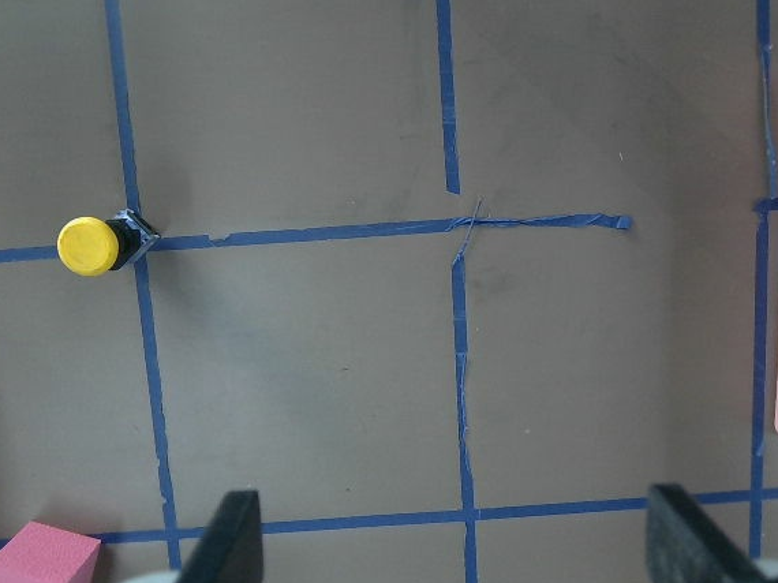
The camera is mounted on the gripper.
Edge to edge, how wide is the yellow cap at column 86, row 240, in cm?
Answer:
I'd say 4 cm.
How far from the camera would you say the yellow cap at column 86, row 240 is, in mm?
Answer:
Roughly 405 mm.
